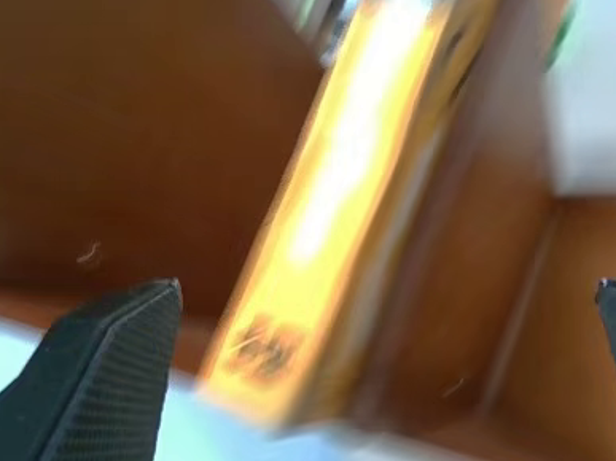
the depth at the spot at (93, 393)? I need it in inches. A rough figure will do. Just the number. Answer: 3
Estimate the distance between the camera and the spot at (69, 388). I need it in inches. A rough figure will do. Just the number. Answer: 3
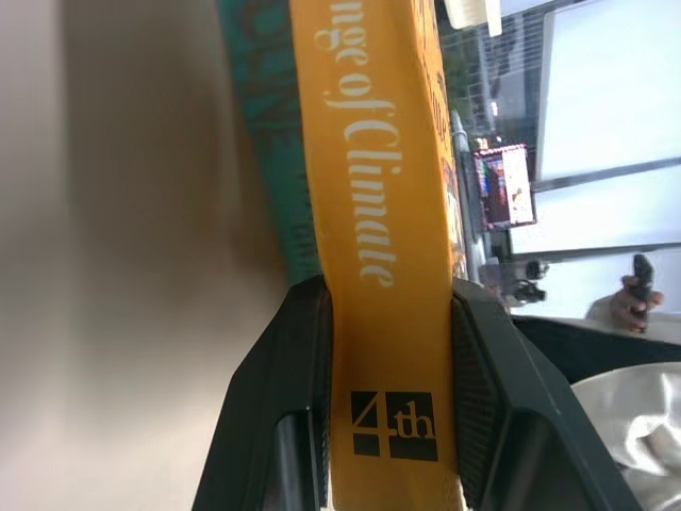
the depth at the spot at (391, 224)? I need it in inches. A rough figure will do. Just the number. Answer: 3
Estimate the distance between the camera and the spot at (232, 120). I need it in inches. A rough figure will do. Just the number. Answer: 6
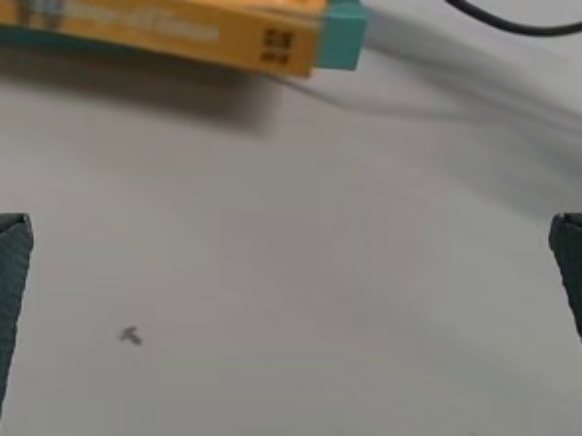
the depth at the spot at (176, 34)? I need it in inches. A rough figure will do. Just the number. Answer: 14
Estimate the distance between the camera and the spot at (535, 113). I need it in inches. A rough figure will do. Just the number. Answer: 17
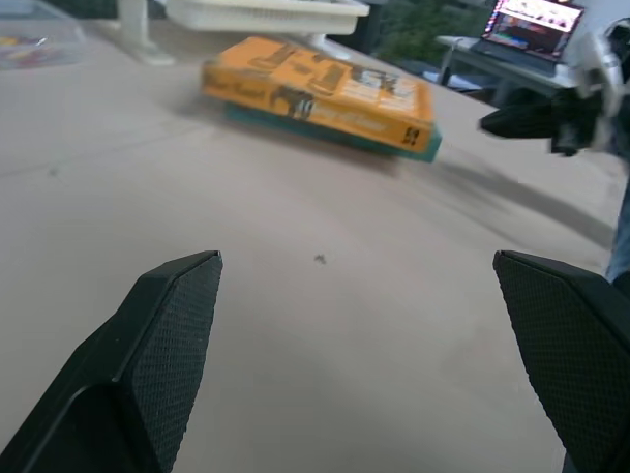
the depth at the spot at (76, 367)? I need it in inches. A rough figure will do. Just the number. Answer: 2
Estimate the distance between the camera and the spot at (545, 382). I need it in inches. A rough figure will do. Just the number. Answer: 3
